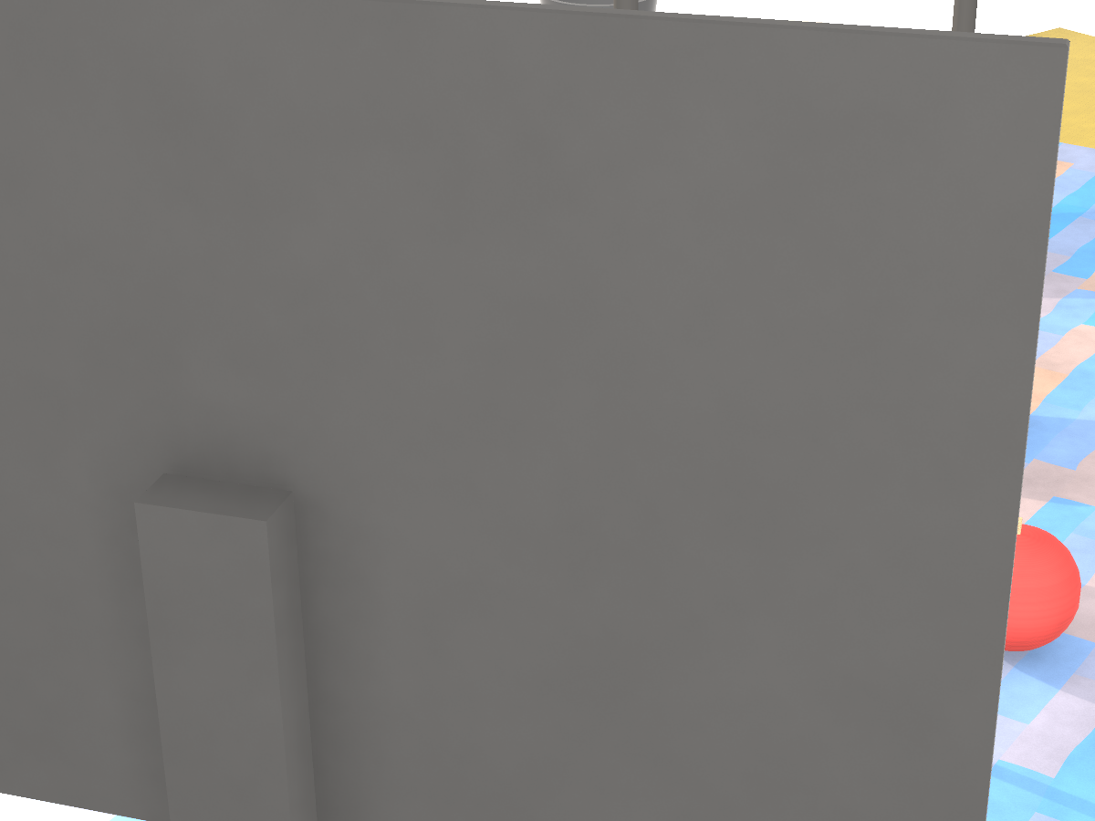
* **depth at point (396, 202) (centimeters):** 70.1
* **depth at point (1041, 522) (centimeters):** 131.2
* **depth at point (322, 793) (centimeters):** 82.8
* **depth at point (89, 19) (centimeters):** 70.6
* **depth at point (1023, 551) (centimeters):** 113.9
